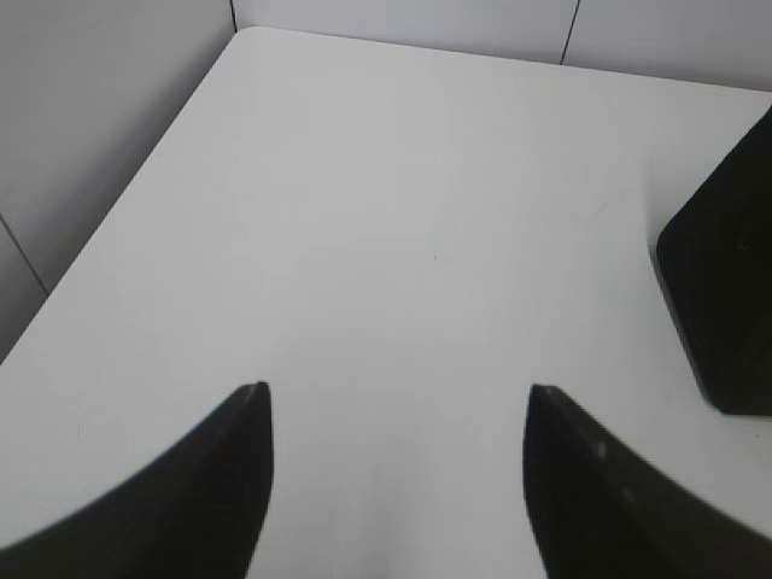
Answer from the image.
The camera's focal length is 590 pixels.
Tell me the distance from the camera to the bag near [725, 290].
(A) 858 mm
(B) 369 mm
(C) 1308 mm
(D) 563 mm

B

Determine the left-right offset of the bag near [725, 290] from the fingertips.
(A) right: 206 mm
(B) left: 206 mm

A

